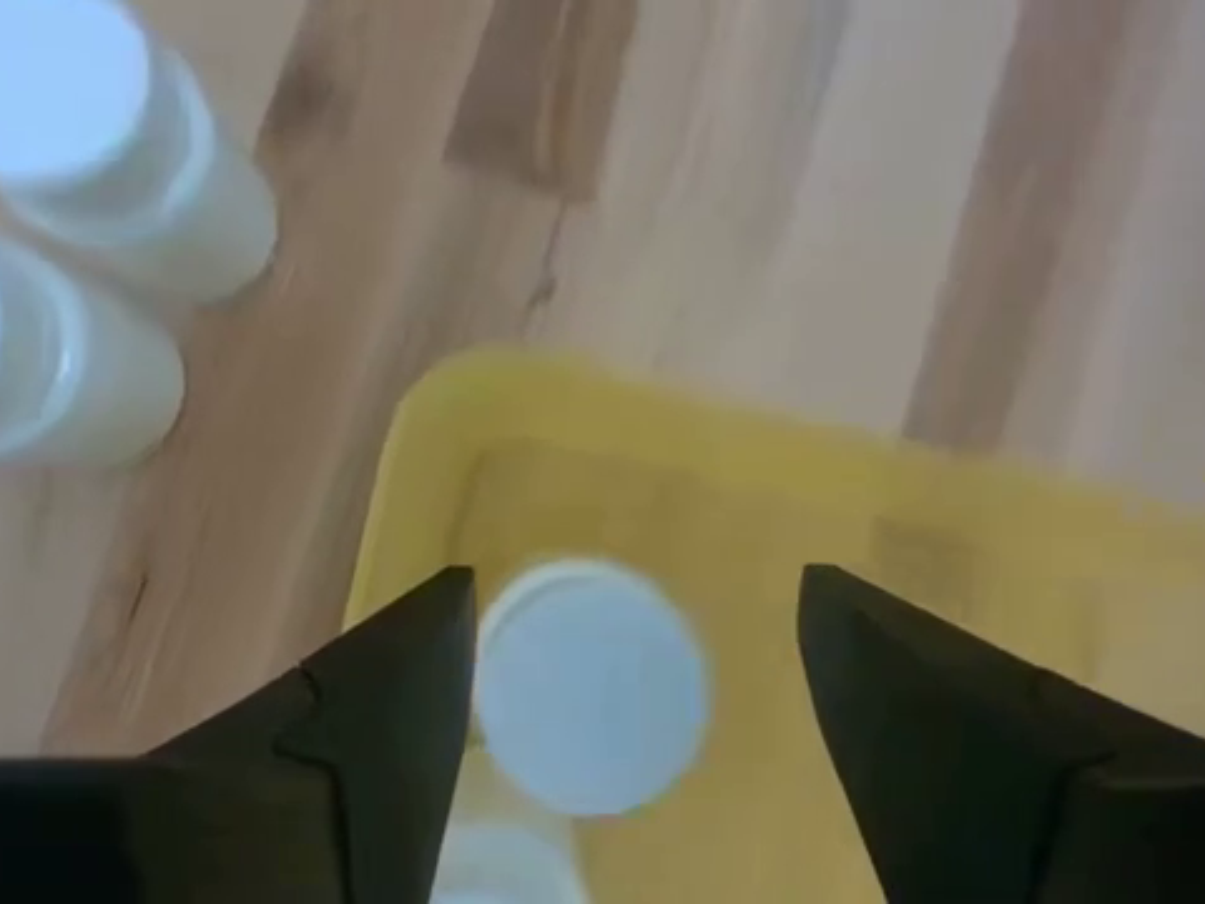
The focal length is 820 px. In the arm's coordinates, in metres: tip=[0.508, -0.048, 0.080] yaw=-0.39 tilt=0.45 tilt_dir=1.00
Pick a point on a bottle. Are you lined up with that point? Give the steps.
Bottle: at (61, 101)
Spot straight below the gripper: (620, 584)
Offset right in the picture ~ -0.088 m
Offset up in the picture ~ 0.074 m
Picture right, in the arm's axes = (cos(yaw), sin(yaw)) = (cos(-0.39), sin(-0.39)) = (0.925, -0.380)
Picture up, in the arm's axes = (-sin(yaw), cos(yaw)) = (0.380, 0.925)
Move = offset right * picture right + offset up * picture up = -0.088 * (0.925, -0.380) + 0.074 * (0.380, 0.925) = (-0.053, 0.102) m
New position = tip + move = (0.508, -0.048) + (-0.053, 0.102) = (0.455, 0.054) m
Distance to move = sqrt((-0.053)**2 + 0.102**2) = 0.115 m
Lined up (within 0.02 m)? 0.115 >= 0.02, so no
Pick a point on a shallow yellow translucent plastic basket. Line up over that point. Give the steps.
Shallow yellow translucent plastic basket: at (551, 460)
Spot straight below the gripper: (620, 584)
Offset right in the picture ~ -0.006 m
Offset up in the picture ~ 0.026 m
Picture right, in the arm's axes = (cos(yaw), sin(yaw)) = (cos(-0.39), sin(-0.39)) = (0.925, -0.380)
Picture up, in the arm's axes = (-sin(yaw), cos(yaw)) = (0.380, 0.925)
Move = offset right * picture right + offset up * picture up = -0.006 * (0.925, -0.380) + 0.026 * (0.380, 0.925) = (0.004, 0.026) m
New position = tip + move = (0.508, -0.048) + (0.004, 0.026) = (0.512, -0.022) m
Distance to move = sqrt(0.004**2 + 0.026**2) = 0.026 m
Lined up already (within 0.02 m)? 0.026 >= 0.02, so no
